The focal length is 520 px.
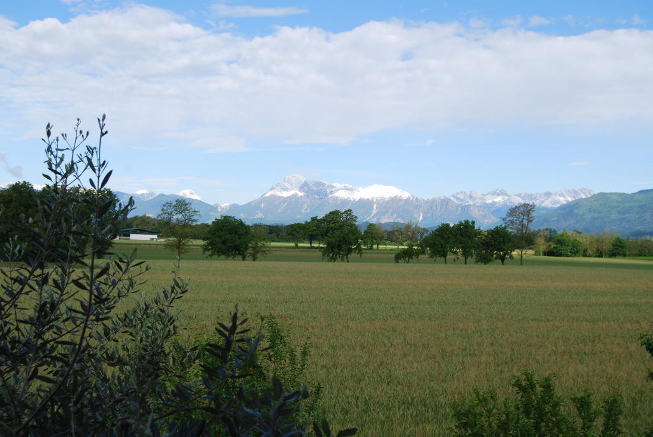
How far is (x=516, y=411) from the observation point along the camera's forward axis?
265 inches

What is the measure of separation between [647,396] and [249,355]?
40.6 feet

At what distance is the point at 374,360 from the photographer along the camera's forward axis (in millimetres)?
15117

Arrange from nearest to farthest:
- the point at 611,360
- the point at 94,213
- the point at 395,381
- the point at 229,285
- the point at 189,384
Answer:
the point at 94,213
the point at 189,384
the point at 395,381
the point at 611,360
the point at 229,285

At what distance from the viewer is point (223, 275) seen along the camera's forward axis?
169ft

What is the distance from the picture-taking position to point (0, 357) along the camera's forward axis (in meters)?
3.16

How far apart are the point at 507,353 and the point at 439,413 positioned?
757 cm

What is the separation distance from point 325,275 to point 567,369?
41184 mm

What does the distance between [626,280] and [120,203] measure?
6387cm

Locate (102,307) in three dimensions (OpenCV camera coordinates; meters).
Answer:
(-1.42, 0.56, 3.30)

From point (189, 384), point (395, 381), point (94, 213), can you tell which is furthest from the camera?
point (395, 381)

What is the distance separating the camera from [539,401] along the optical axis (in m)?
6.70

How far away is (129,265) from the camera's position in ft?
9.65

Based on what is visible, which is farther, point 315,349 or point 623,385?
point 315,349

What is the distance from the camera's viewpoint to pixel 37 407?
8.75 ft

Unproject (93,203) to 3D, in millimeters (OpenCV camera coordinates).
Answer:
(-1124, -74, 2514)

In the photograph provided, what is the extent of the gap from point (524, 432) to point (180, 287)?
479 cm

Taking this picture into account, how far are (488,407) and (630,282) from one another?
54.5 metres

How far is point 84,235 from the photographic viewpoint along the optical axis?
102 inches

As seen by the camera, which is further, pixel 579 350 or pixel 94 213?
pixel 579 350

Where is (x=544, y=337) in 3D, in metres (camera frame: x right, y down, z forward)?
(8.51, 4.64, 20.38)

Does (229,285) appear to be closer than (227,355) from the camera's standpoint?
No

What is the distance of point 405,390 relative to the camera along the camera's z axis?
11602 millimetres
